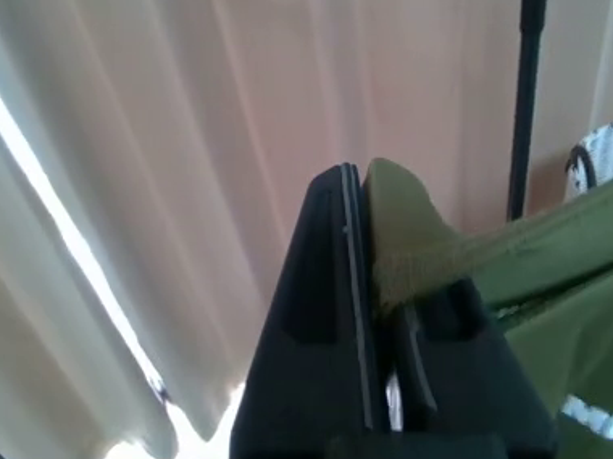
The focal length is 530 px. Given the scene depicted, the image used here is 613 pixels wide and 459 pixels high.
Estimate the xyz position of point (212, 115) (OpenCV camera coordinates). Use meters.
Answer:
(-0.115, -0.142, 0.644)

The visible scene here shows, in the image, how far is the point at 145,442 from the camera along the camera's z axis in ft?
3.008

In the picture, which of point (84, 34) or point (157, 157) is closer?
point (84, 34)

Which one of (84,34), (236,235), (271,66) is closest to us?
(84,34)

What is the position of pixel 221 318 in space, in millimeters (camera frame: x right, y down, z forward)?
(-133, 140, 844)

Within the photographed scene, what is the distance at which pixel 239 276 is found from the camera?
801 mm

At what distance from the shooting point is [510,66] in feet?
2.612

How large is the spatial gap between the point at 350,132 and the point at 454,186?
24.3cm

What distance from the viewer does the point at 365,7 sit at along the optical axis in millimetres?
651

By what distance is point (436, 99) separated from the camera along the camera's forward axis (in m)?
0.768

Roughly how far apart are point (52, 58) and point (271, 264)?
0.426 meters

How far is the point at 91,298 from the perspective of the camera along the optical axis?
2.356 ft

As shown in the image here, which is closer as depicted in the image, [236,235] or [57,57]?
[57,57]

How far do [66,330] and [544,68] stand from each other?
83.0 centimetres

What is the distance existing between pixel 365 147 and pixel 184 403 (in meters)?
0.526

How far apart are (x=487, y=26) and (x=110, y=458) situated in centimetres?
94.5

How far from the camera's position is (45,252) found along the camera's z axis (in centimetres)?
65.6

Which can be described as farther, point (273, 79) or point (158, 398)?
point (158, 398)

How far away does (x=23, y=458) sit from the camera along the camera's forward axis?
2.767ft

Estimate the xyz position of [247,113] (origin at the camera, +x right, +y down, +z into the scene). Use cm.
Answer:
(-7.4, -14.9, 66.6)

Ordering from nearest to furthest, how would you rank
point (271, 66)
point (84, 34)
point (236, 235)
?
point (84, 34), point (271, 66), point (236, 235)

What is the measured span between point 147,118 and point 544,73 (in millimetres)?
635

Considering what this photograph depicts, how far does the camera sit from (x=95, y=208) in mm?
653
